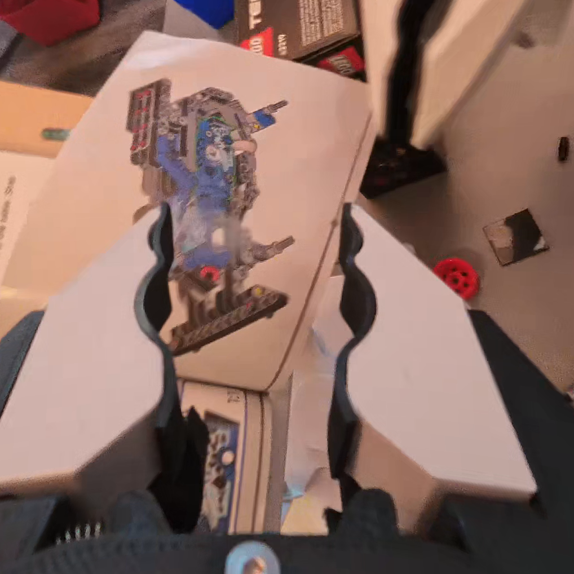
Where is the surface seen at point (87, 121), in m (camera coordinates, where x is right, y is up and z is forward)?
(-0.096, 0.080, 0.205)

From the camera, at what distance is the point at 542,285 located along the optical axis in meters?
0.330

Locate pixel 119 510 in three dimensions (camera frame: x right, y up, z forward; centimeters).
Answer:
(-2.2, -2.8, 5.9)

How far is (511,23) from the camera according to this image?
0.123 meters

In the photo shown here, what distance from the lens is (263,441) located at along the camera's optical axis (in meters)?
0.203

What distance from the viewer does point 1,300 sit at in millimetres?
180

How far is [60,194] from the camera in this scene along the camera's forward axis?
0.189m

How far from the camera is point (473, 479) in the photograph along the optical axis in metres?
0.066

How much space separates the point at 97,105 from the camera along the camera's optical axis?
209 mm

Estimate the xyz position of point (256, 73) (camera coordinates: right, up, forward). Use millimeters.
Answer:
(-17, 111, 226)

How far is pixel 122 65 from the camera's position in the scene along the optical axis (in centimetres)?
21.8

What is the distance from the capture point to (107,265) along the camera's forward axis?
0.334 feet
